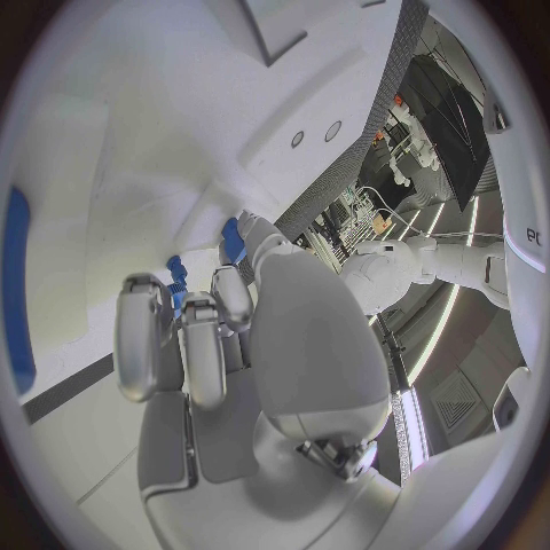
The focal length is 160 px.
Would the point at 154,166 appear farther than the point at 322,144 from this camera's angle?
No

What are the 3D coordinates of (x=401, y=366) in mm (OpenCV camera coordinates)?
(564, 311, 480)

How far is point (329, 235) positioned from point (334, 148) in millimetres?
621

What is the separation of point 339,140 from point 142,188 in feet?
0.643

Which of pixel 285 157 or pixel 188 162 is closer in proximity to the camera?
pixel 188 162

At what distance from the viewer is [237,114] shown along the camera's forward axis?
0.060 m

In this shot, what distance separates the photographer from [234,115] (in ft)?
0.196

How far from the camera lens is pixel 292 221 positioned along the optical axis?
0.355 meters

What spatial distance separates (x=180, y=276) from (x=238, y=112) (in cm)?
10.9

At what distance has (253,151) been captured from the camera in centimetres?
9.0

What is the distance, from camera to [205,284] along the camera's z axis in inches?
9.29

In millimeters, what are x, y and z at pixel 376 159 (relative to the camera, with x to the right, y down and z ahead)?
(1280, -1118, 1409)

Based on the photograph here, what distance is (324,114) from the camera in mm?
94

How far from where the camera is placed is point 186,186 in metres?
0.075

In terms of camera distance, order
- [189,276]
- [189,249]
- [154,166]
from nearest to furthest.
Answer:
1. [154,166]
2. [189,249]
3. [189,276]

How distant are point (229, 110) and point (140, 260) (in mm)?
94

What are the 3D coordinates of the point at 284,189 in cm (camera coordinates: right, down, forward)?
(1.7, -8.0, 17.0)

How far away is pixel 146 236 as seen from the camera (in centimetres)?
7.6

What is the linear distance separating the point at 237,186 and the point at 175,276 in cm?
7.9

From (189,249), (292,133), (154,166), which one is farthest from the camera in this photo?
(189,249)

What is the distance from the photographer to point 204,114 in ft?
0.160

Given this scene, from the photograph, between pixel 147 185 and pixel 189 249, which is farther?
pixel 189 249

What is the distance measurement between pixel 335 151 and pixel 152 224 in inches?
8.18
